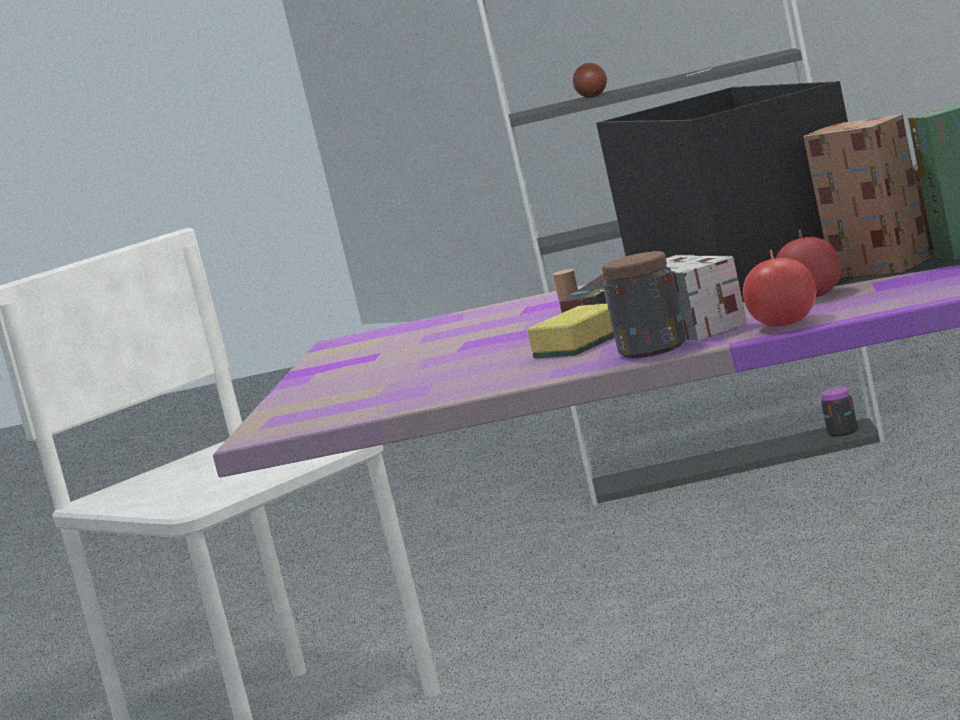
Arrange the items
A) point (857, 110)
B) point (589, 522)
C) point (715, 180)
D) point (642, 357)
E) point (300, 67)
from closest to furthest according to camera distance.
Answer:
point (642, 357)
point (715, 180)
point (589, 522)
point (857, 110)
point (300, 67)

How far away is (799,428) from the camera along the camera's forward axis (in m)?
4.805

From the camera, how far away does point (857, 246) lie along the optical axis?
2434 millimetres

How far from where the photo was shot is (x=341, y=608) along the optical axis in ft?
13.894

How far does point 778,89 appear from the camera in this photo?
2635mm

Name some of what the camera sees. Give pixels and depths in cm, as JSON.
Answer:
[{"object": "jar", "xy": [643, 305], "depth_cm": 225.9}, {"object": "box", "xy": [868, 196], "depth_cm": 240.5}]

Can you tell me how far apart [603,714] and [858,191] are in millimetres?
1200

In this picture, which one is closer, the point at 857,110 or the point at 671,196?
the point at 671,196

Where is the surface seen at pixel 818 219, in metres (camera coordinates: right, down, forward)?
(0.405, -0.168, 2.502)

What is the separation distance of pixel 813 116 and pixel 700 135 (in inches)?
5.83

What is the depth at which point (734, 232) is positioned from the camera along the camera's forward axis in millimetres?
2469

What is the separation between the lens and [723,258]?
2313mm

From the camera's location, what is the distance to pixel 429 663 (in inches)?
140.87

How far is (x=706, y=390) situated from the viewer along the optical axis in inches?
213.26

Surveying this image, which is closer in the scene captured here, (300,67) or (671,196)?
(671,196)

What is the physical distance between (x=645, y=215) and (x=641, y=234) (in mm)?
38

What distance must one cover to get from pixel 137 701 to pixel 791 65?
3.037m

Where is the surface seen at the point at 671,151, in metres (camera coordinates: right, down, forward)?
(0.230, -0.251, 2.512)
